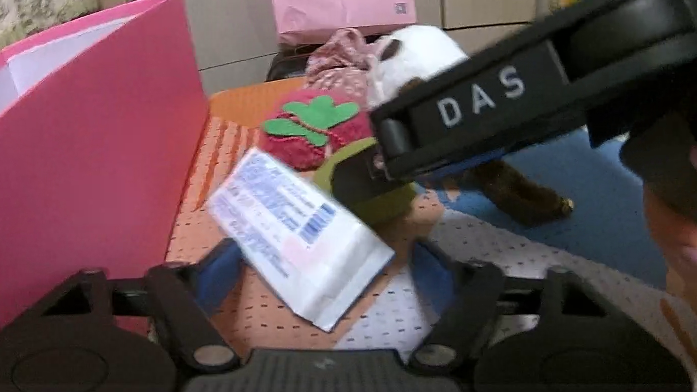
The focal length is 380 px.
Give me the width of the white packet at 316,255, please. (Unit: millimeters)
About 41 mm

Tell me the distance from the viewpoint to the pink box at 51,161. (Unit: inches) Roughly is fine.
About 4 in

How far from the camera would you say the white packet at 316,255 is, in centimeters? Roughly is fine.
About 13 cm

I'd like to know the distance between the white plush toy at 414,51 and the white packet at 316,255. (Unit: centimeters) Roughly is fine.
About 13 cm

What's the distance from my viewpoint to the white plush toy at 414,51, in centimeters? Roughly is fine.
About 20 cm

